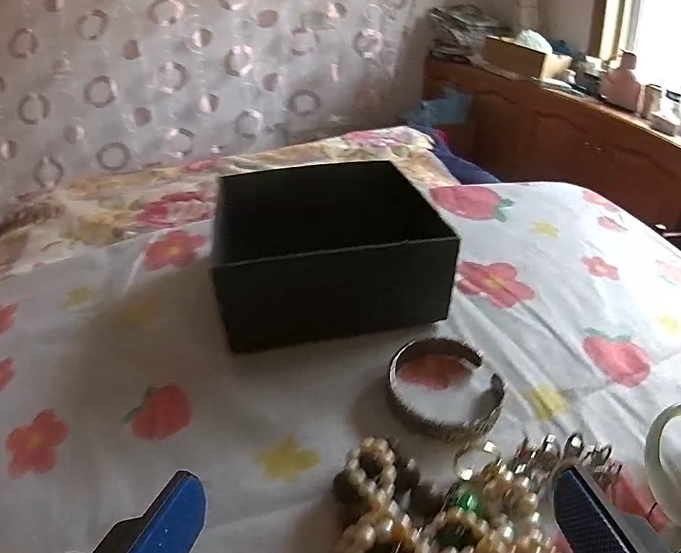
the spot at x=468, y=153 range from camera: 1.92 meters
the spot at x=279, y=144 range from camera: 2.13 meters
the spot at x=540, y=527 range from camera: 0.14 meters
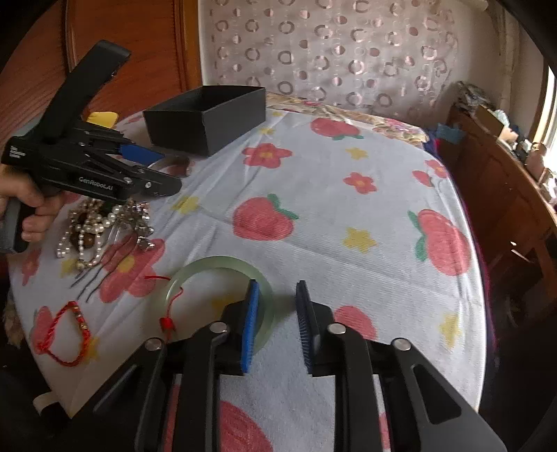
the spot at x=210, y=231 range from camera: 0.16 meters
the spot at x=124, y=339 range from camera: 0.10 meters
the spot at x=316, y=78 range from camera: 1.57 meters
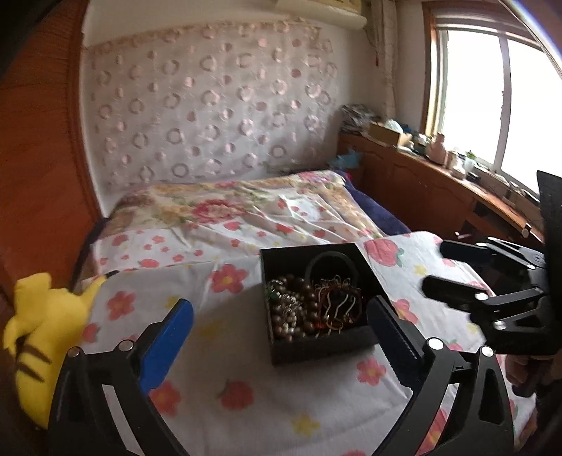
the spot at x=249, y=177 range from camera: 2.05 meters
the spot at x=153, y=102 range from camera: 1.32 meters
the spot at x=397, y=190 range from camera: 1.50 meters
